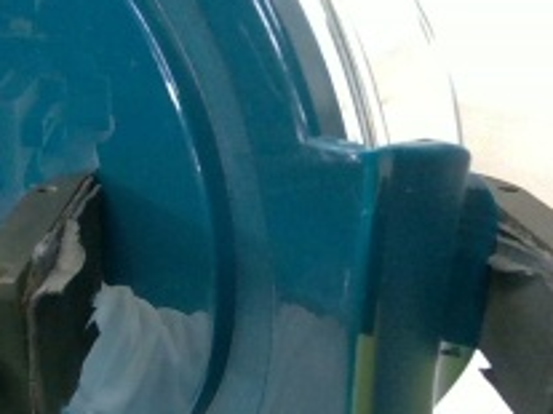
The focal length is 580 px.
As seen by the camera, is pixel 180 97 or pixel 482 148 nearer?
pixel 180 97

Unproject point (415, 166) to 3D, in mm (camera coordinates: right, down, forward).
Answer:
(14, -4, 62)

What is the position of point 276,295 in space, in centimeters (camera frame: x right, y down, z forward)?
(0.0, 1.1, 7.2)

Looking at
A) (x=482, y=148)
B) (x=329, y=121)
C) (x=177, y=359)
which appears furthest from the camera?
(x=482, y=148)

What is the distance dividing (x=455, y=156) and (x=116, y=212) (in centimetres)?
5.1

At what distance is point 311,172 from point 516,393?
0.043 meters

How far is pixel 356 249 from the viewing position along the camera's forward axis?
0.201ft

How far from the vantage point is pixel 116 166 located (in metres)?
0.088

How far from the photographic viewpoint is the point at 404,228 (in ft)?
0.206

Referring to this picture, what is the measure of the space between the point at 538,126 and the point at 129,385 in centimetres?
28.5

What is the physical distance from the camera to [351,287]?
0.063 meters

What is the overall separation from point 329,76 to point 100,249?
0.048 meters

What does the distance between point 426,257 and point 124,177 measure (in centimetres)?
4.6

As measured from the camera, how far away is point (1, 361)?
0.068 m

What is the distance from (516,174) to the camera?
1.041ft

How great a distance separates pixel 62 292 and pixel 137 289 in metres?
0.017

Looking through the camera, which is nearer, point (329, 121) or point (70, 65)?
point (329, 121)

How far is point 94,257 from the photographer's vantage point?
3.50 inches

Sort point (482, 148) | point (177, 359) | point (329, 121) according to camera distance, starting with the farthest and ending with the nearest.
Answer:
point (482, 148), point (177, 359), point (329, 121)

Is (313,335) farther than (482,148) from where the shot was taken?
No

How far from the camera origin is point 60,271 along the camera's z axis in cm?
7.6

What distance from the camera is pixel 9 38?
4.22 inches

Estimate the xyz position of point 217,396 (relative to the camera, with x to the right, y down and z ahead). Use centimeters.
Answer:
(-0.9, 2.8, 8.8)
